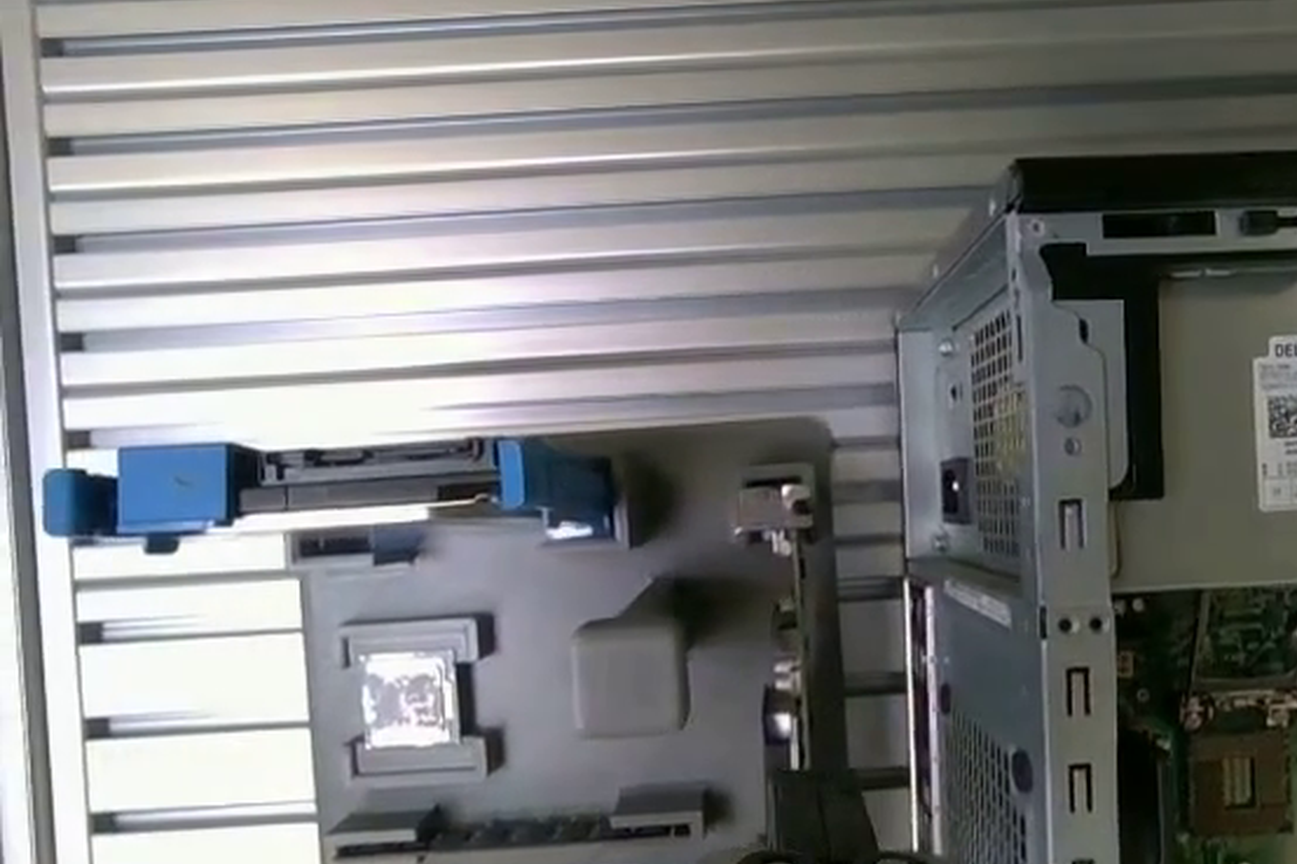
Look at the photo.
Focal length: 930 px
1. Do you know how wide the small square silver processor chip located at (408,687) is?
~3.7 cm
